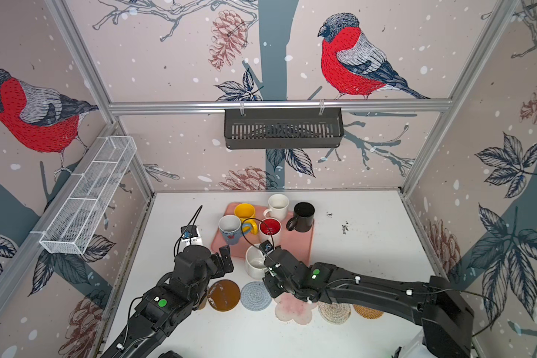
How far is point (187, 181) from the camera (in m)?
1.235
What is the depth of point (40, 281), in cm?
68.2
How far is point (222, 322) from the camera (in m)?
0.871
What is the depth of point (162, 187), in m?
1.258
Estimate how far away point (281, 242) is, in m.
1.042
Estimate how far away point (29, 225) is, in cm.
65.4
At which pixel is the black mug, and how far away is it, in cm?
(302, 220), 104.3 cm
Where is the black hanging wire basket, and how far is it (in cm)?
(245, 129), 96.3 cm
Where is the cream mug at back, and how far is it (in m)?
(278, 203), 1.097 m
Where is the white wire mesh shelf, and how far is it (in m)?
(71, 230), 0.709 m
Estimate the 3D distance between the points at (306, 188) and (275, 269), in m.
0.707
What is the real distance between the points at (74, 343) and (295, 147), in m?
1.006
